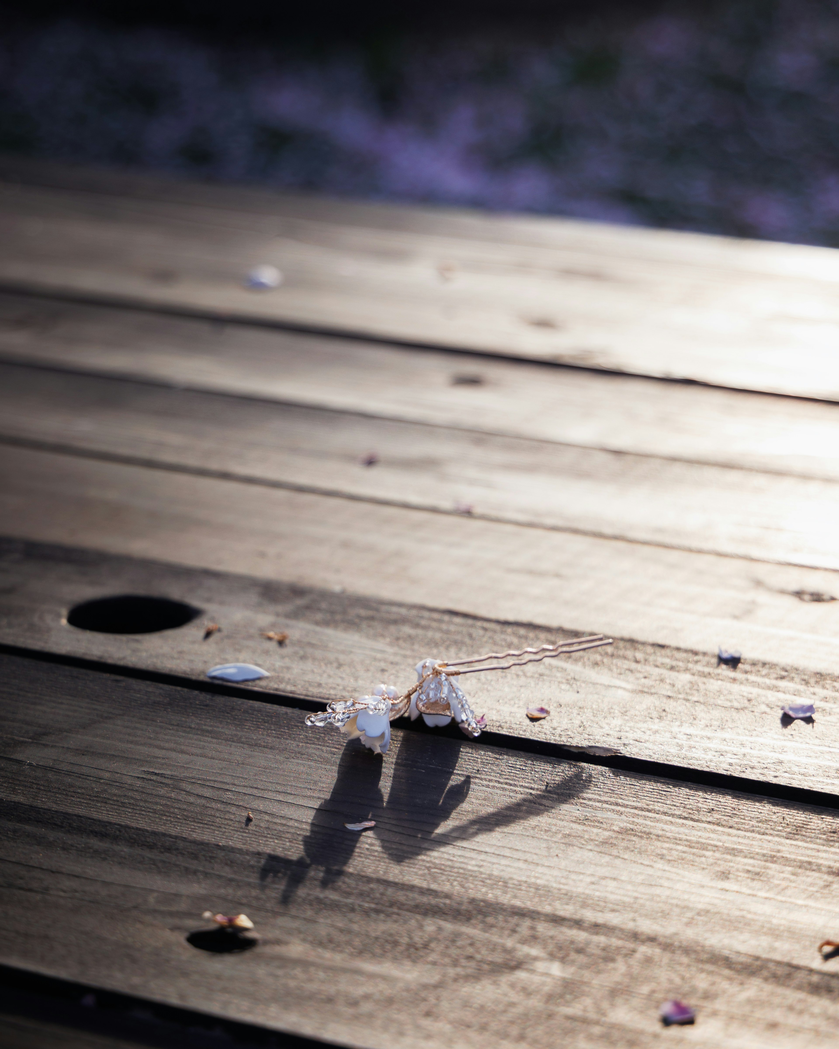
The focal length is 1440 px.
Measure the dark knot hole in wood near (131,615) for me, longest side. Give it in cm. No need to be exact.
4
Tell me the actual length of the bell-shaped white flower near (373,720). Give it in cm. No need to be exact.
2
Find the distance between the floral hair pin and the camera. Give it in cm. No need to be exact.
41
